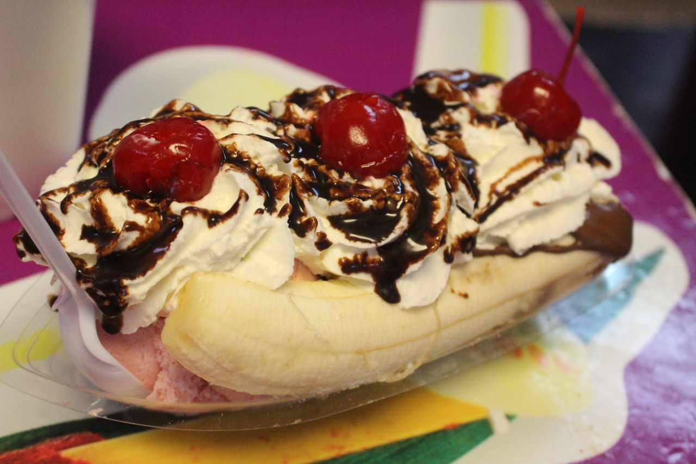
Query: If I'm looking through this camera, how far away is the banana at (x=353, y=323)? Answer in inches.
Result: Looks like 9.9 in.
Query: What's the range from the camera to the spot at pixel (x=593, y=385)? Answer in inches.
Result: About 11.7 in from the camera.
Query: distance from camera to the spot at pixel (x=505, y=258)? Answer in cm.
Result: 28.4 cm.
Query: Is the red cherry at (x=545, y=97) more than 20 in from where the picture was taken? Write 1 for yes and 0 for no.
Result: 0
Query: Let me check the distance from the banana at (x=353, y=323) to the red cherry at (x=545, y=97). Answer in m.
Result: Close to 0.098 m.
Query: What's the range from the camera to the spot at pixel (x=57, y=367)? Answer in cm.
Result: It's about 25.4 cm away.
